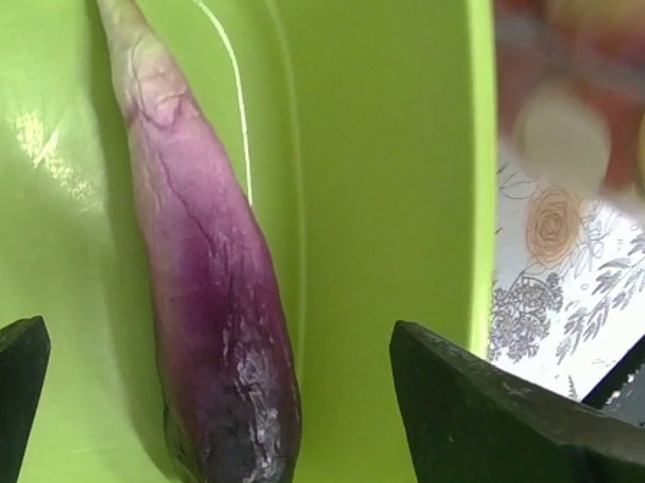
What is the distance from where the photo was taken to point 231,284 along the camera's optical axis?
18.0cm

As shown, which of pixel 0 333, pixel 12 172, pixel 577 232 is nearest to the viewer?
pixel 0 333

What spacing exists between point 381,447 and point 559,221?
0.176m

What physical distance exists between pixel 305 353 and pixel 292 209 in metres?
0.051

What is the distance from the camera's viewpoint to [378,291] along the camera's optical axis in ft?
0.639

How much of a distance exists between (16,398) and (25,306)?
6.6 cm

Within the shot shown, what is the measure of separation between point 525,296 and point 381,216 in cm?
15.7

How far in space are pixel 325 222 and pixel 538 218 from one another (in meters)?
0.151

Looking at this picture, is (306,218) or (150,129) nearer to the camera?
(150,129)

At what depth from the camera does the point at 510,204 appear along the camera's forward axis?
30.3 centimetres

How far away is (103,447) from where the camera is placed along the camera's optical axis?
199 millimetres

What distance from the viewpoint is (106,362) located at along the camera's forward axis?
19.5 cm

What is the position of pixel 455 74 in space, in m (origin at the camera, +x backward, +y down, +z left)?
(-0.164, -0.042, -0.033)

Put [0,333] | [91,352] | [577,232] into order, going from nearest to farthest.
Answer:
[0,333] < [91,352] < [577,232]

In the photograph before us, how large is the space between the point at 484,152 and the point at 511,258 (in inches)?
5.97

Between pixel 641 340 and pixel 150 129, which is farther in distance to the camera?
pixel 641 340

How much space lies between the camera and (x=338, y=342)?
20.8 centimetres

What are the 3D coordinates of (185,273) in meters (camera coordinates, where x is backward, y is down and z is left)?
(-0.176, 0.009, 0.040)

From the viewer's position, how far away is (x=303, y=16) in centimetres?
18.7

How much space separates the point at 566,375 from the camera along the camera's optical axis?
1.152ft

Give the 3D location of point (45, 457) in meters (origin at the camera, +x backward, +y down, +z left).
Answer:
(-0.188, 0.070, 0.089)

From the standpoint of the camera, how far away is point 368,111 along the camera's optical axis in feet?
0.603

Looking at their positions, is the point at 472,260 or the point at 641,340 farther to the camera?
the point at 641,340
